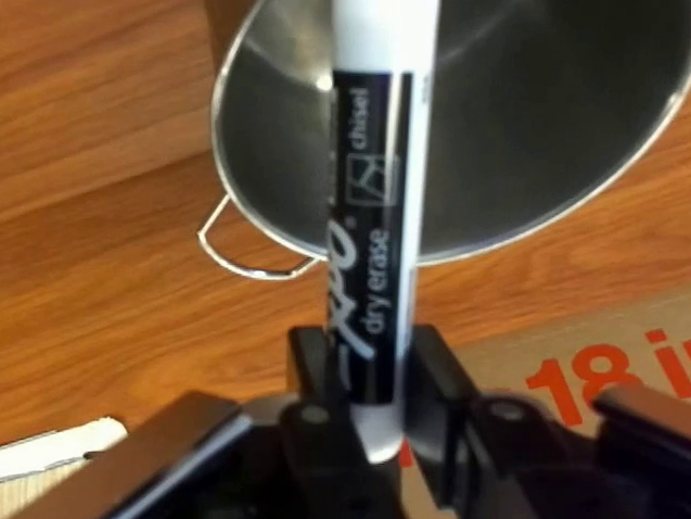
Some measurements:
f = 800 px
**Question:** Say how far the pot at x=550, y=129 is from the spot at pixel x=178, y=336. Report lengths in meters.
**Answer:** 0.173 m.

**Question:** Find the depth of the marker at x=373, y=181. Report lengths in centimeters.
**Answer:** 14.5 cm.

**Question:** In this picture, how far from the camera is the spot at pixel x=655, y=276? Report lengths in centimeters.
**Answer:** 33.5 cm.

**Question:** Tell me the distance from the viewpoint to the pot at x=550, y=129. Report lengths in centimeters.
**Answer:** 19.1 cm.

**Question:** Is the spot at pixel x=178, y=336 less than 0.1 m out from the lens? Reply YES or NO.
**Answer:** NO.

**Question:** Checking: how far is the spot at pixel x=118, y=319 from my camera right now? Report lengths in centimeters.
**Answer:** 29.5 cm.

